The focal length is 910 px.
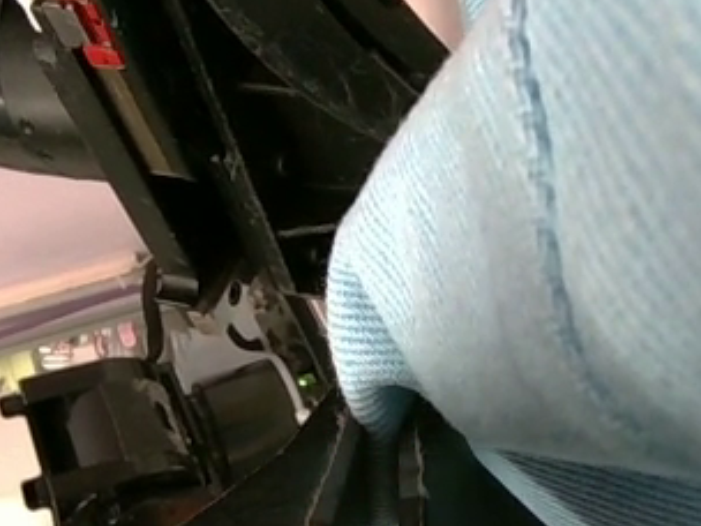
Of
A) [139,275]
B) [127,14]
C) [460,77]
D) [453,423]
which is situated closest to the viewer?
[460,77]

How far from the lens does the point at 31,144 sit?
0.210 meters

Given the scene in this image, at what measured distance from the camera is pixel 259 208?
0.202 metres

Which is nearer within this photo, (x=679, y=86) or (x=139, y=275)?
(x=679, y=86)

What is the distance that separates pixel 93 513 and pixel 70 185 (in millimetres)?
395

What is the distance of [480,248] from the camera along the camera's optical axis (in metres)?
0.082

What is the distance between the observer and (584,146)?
67 millimetres

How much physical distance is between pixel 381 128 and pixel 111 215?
0.638 m

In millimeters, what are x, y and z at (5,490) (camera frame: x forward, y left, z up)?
(397, 147, -98)

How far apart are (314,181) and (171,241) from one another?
0.034 metres

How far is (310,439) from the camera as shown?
11.2cm

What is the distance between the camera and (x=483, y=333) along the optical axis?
0.281 feet

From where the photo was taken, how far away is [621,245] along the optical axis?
0.215 ft

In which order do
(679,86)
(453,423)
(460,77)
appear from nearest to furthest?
(679,86) → (460,77) → (453,423)

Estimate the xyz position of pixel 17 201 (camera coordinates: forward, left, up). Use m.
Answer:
(0.732, 0.258, 0.047)

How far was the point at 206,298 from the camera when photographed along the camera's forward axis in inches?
8.44

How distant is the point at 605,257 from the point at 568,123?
1.0 centimetres

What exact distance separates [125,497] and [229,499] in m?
0.337

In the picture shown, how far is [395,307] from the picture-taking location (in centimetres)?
9.6

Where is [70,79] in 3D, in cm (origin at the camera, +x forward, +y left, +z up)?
(17.6, 5.2, 3.4)

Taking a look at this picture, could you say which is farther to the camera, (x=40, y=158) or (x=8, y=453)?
(x=8, y=453)

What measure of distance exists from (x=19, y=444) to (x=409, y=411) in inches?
13.20

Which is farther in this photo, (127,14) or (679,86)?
(127,14)
